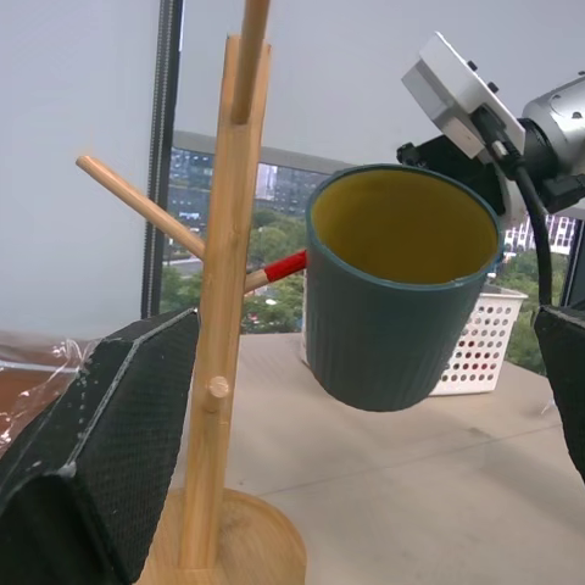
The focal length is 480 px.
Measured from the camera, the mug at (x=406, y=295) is 17.8cm away.
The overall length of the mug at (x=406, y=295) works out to 11.3cm.
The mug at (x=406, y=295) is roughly 7.2cm across.
